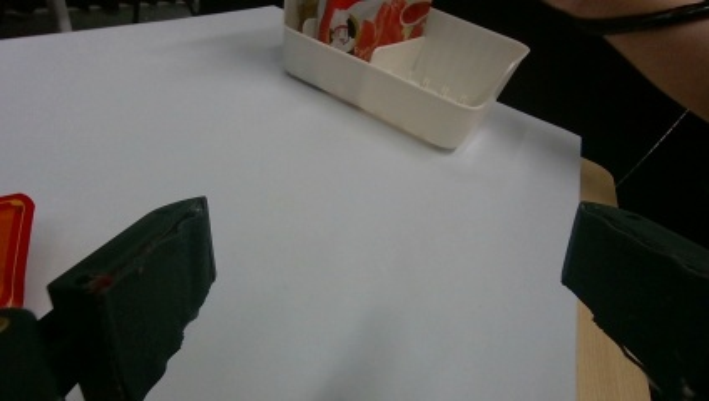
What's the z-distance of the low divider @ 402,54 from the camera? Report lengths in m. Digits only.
0.397
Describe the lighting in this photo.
Dim and soft, with a dark background
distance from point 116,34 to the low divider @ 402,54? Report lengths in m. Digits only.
0.301
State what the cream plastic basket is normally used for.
Holding and organising small items
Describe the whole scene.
A white tabletop is seen between two dark gripper jaws, with most of its surface empty. A cream plastic basket holding a red packet sits near the far edge, and part of a red-orange object shows at the left. Part of a person's arm with a black band is visible at the top right.
